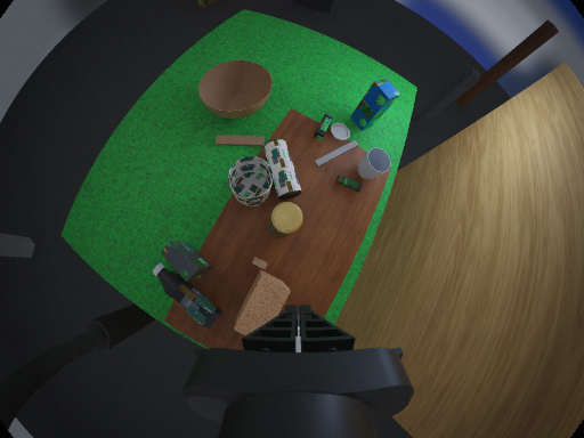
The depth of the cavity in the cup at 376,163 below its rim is 0.07 meters.
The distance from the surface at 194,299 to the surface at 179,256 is 0.12 meters.
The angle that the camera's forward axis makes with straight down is 13 degrees.
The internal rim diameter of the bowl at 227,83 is 0.18 meters.
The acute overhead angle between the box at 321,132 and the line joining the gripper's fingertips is 65 degrees.
